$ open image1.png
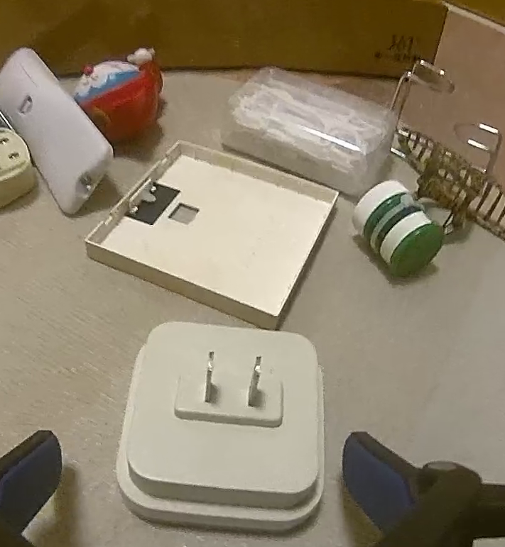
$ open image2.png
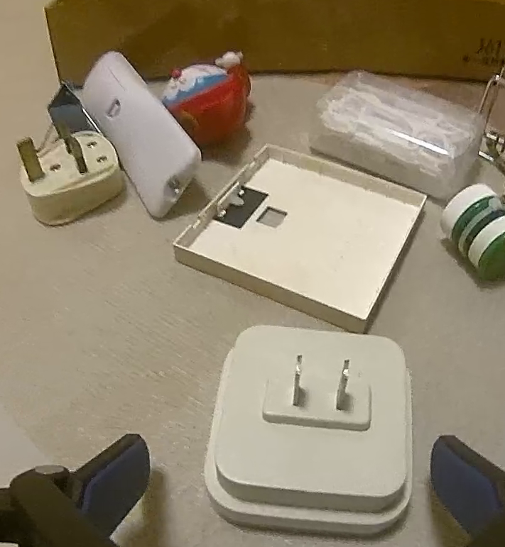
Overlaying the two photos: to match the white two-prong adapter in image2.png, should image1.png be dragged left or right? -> right
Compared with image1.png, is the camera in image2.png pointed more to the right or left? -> left
